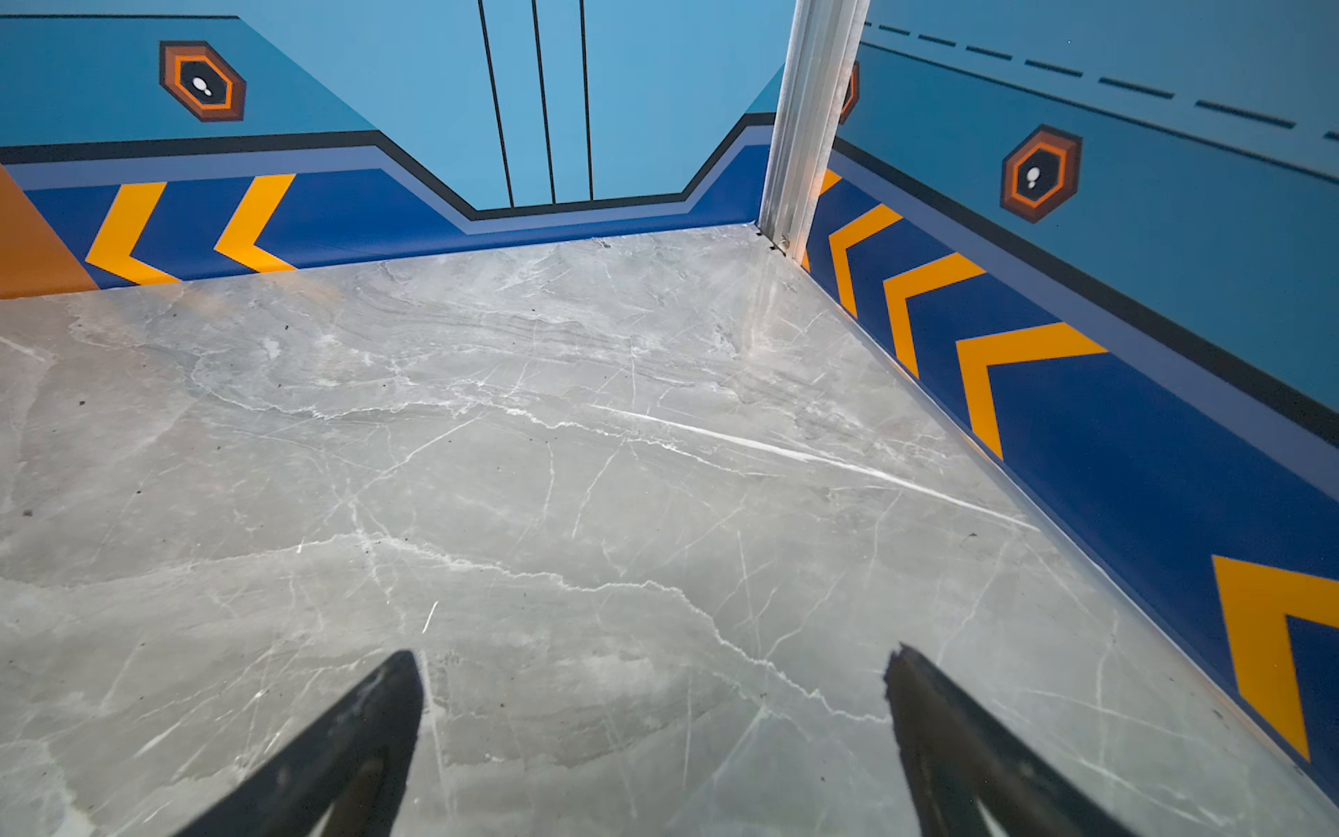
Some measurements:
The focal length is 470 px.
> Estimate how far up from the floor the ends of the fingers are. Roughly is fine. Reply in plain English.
The fingertips are 85 mm off the floor.
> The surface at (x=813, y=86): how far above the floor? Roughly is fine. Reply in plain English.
Measured up from the floor, the surface at (x=813, y=86) is at 101 mm.
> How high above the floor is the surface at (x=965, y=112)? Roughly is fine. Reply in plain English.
The surface at (x=965, y=112) is 115 mm above the floor.
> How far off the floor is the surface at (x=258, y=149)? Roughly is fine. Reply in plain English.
The surface at (x=258, y=149) is 68 mm above the floor.
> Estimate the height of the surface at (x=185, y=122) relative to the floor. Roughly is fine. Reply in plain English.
Measured up from the floor, the surface at (x=185, y=122) is at 85 mm.
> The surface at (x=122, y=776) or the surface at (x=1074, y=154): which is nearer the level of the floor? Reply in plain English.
Of the surface at (x=122, y=776) and the surface at (x=1074, y=154), the surface at (x=122, y=776) is lower.
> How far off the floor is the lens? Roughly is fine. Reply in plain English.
The lens's height over the floor is 186 mm.
